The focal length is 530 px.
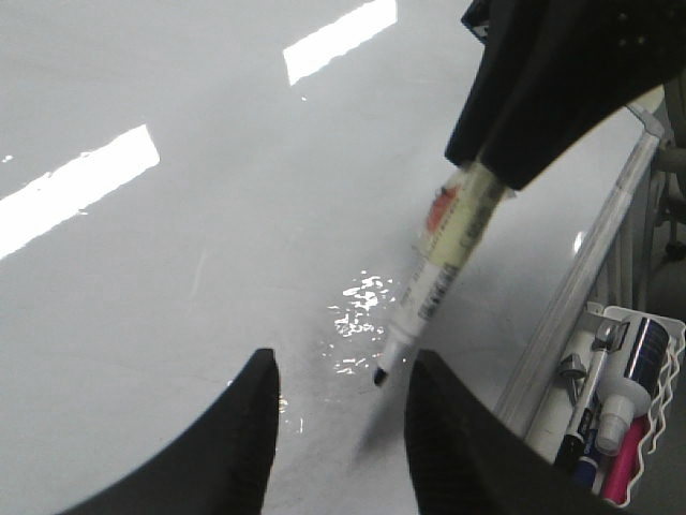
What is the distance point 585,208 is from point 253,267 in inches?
11.37

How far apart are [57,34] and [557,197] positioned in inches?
13.74

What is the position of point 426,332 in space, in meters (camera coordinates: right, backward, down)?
(0.045, -0.291, 0.053)

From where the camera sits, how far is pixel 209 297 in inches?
9.58

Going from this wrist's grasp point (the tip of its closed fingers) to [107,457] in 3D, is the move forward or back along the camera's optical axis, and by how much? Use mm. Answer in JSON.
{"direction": "forward", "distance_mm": 80}

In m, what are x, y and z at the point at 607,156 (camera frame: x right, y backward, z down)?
(0.236, -0.477, -0.071)

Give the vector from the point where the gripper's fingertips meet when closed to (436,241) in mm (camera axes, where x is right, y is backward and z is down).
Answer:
(36, -87, -31)

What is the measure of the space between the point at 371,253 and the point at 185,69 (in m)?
0.148

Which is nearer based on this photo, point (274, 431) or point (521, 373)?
point (274, 431)

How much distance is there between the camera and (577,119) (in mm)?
182

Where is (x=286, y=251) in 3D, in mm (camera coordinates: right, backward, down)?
(-30, -275, 8)

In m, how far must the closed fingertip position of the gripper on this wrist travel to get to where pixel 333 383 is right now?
0.140

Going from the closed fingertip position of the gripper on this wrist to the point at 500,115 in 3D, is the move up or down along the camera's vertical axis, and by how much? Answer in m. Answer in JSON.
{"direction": "up", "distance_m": 0.076}

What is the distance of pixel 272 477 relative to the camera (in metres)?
0.219

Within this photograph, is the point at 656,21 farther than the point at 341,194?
No

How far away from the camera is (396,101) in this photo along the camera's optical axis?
37.6cm

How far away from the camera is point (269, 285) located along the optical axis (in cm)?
26.0

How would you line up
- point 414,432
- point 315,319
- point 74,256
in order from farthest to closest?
point 315,319 > point 74,256 > point 414,432

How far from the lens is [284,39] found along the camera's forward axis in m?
0.352

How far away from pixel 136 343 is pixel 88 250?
4.6cm

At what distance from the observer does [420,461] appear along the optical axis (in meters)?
0.115

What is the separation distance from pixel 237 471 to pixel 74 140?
0.210 metres

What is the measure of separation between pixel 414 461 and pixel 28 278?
173mm

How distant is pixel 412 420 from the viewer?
0.395ft

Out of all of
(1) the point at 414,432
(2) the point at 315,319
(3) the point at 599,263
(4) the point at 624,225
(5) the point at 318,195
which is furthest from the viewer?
(4) the point at 624,225

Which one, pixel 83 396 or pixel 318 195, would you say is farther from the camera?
pixel 318 195

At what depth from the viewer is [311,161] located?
31.2 centimetres
